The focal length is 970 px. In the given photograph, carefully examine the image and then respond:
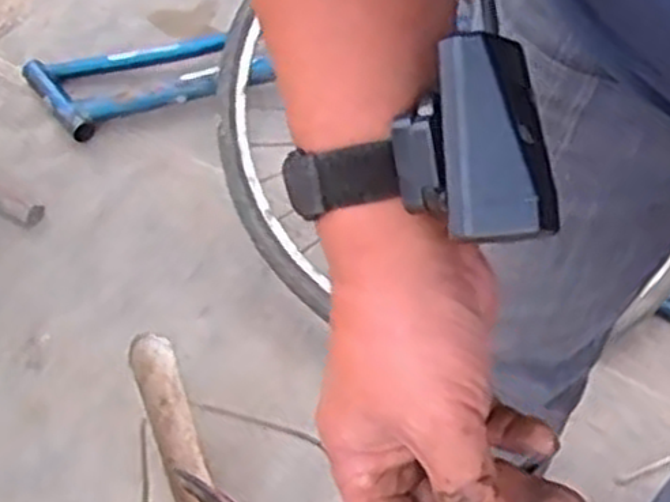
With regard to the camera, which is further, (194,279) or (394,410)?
(194,279)

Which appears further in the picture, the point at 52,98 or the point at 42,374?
the point at 52,98

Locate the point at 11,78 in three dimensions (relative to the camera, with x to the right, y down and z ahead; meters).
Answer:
(-0.478, -0.255, 1.411)

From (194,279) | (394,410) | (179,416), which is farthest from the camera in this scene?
(194,279)

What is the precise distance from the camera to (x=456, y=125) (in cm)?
31.8

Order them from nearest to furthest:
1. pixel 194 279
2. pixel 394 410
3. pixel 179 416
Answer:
pixel 394 410
pixel 179 416
pixel 194 279

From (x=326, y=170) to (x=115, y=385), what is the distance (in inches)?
33.52

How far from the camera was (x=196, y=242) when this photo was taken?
1.262m

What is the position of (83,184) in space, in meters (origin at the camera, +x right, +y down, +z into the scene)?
(-0.352, -0.093, 1.338)

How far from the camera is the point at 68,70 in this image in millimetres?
1396

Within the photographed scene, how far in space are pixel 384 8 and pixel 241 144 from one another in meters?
0.831

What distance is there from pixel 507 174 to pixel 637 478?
0.871m

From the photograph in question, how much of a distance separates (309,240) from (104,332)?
273 mm

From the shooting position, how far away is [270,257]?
43.70 inches

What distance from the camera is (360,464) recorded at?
0.361m

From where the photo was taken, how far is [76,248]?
1274mm

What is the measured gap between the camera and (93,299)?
119.0 cm

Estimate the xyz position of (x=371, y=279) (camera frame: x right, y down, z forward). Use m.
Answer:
(0.012, 0.010, 0.344)

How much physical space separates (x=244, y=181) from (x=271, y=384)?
9.61 inches

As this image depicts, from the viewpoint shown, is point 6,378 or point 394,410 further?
point 6,378

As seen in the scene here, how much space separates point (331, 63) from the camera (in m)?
0.338

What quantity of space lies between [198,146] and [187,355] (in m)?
0.350

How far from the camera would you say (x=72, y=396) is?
1.112 meters
